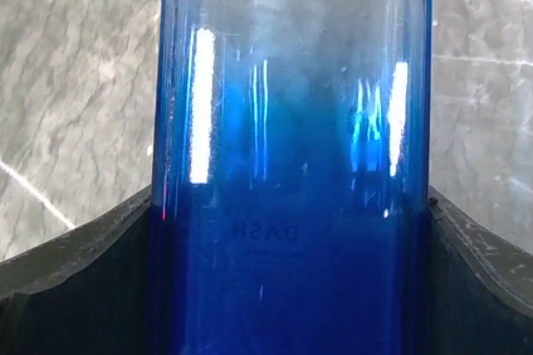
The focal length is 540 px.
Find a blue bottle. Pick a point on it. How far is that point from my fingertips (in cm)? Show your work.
Where the fingertips would meet: pixel (296, 192), depth: about 14.9 cm
Blue bottle: pixel (288, 238), depth: about 11.1 cm
Ahead = object depth - fingertip depth = 11.1 - 14.9 = -3.8 cm
Right of the fingertips: about 0.0 cm
Down from the fingertips: about 0.5 cm
Distance = sqrt(ahead^2 + right^2 + down^2) = sqrt((-3.8)^2 + 0.0^2 + 0.5^2) = 3.8 cm
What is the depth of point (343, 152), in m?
0.115
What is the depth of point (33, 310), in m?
0.065
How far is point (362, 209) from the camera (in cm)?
11.3
